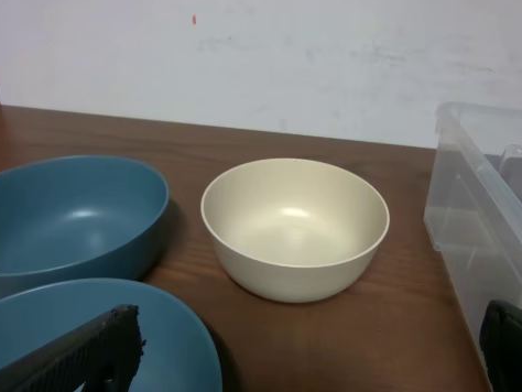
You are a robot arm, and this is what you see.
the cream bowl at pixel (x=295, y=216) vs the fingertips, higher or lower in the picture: higher
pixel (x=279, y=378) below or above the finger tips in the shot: below
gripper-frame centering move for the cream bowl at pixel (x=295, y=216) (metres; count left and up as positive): (+0.009, -0.120)
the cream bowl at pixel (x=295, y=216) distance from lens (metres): 0.389
